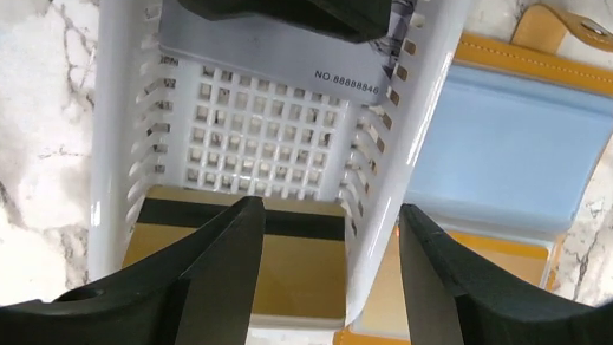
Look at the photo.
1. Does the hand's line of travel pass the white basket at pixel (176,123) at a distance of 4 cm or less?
No.
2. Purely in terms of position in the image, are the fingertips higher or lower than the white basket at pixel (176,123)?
Lower.
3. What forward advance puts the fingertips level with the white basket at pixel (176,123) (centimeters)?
5.3
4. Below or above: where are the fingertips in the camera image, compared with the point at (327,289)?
Above.
